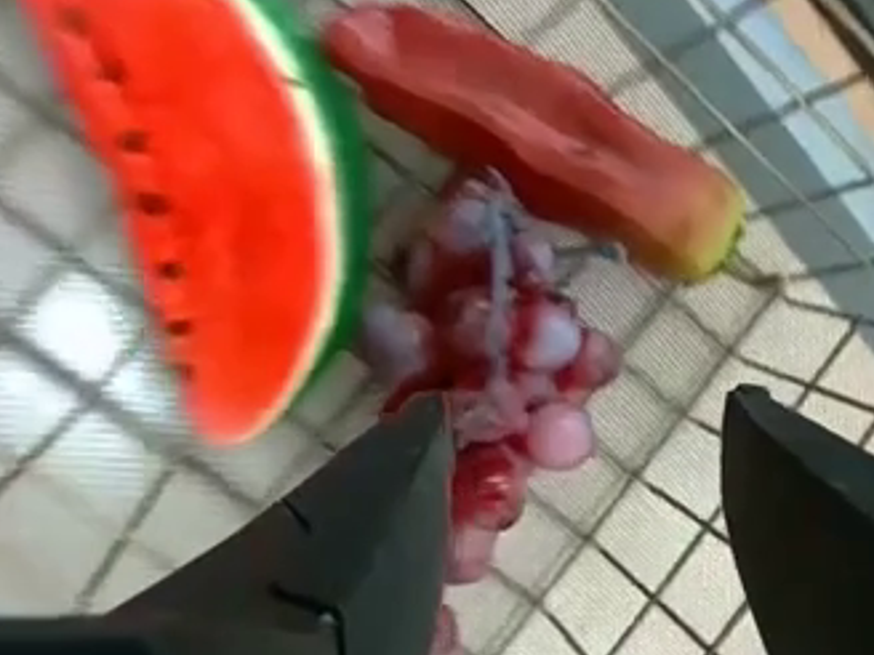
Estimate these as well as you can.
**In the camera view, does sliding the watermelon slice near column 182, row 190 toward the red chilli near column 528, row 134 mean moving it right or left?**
Right.

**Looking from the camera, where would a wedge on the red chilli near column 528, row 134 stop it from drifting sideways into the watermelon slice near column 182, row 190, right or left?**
Left.

